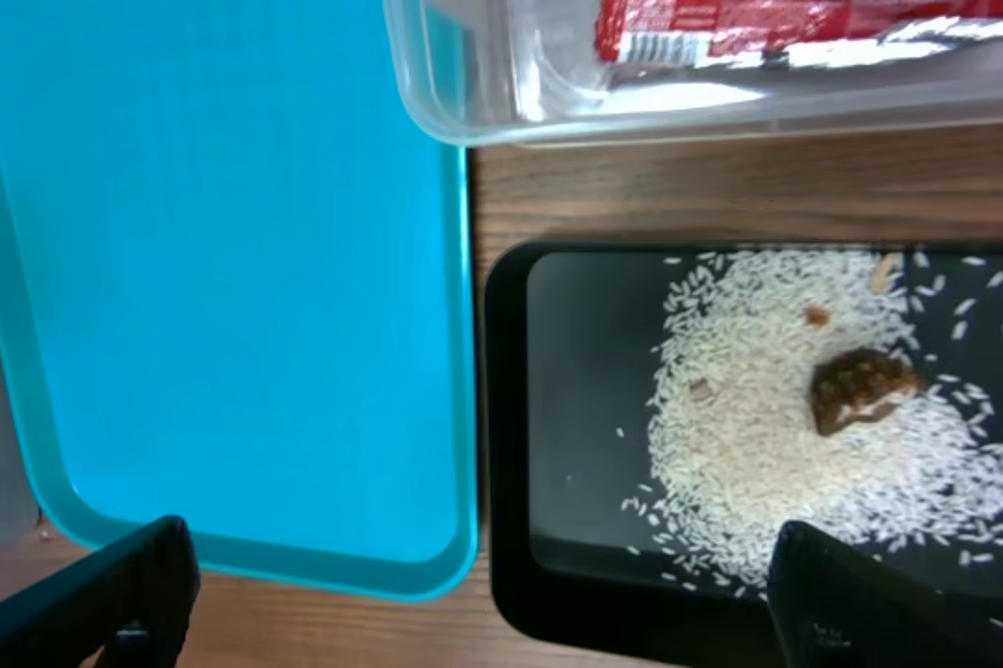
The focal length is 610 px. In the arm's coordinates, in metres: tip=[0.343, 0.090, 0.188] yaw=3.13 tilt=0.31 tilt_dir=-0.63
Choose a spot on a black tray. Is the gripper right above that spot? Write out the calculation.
Black tray: pixel (573, 294)
Where the gripper would land: (588, 308)
Offset right in the picture ≈ -0.008 m
Offset up in the picture ≈ 0.006 m
Picture right, in the arm's axes = (cos(yaw), sin(yaw)) = (cos(3.13), sin(3.13)) = (-1.000, 0.012)
Picture up, in the arm's axes = (-sin(yaw), cos(yaw)) = (-0.012, -1.000)
Move = offset right * picture right + offset up * picture up = -0.008 * (-1.000, 0.012) + 0.006 * (-0.012, -1.000) = (0.008, -0.006) m
Goal = tip + move = (0.343, 0.090) + (0.008, -0.006) = (0.351, 0.084) m
Length of the move = sqrt(0.008^2 + (-0.006)^2) = 0.010 m
Lined up (within 0.02 m)? 0.010 < 0.02, so yes
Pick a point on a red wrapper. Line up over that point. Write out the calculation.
Red wrapper: pixel (680, 34)
Where the gripper would land: (588, 308)
Offset right in the picture ≈ 0.030 m
Offset up in the picture ≈ 0.110 m
Picture right, in the arm's axes = (cos(yaw), sin(yaw)) = (cos(3.13), sin(3.13)) = (-1.000, 0.012)
Picture up, in the arm's axes = (-sin(yaw), cos(yaw)) = (-0.012, -1.000)
Move = offset right * picture right + offset up * picture up = 0.030 * (-1.000, 0.012) + 0.110 * (-0.012, -1.000) = (-0.031, -0.110) m
Goal = tip + move = (0.343, 0.090) + (-0.031, -0.110) = (0.312, -0.020) m
Length of the move = sqrt((-0.031)^2 + (-0.110)^2) = 0.114 m
Lined up before the move (within 0.02 m)? 0.114 >= 0.02, so no
